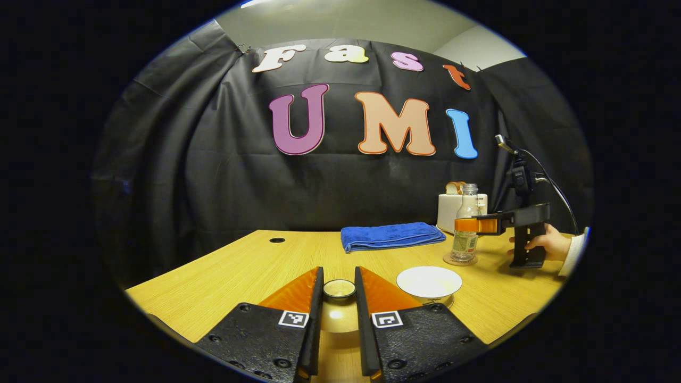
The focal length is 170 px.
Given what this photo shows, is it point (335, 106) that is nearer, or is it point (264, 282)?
point (264, 282)

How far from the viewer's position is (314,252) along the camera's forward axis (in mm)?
420

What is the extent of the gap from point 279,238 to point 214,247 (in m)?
0.31

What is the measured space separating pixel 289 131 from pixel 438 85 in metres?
0.78

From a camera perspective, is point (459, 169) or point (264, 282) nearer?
point (264, 282)

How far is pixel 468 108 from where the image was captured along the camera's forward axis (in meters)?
0.57

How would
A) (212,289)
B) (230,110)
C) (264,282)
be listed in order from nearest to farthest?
(212,289) < (264,282) < (230,110)

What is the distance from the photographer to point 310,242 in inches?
19.88

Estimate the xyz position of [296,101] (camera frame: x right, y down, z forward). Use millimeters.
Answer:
(-167, -415, 565)

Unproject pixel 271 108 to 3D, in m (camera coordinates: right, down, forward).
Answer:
(-0.278, -0.405, 0.581)

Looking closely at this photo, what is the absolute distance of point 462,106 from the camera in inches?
22.75

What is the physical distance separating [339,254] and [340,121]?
523 mm

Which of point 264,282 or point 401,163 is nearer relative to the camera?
point 264,282

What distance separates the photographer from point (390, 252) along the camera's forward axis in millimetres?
406

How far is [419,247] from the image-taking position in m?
0.42

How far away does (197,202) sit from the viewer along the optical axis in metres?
0.49

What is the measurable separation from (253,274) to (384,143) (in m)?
0.61

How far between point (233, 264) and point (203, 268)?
0.240 feet

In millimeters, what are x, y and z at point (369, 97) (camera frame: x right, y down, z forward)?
(124, -448, 578)

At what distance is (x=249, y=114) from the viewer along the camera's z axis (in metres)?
0.57

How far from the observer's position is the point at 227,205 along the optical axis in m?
0.56

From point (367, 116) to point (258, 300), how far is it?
0.69 metres

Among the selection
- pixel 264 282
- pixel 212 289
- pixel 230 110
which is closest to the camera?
pixel 212 289
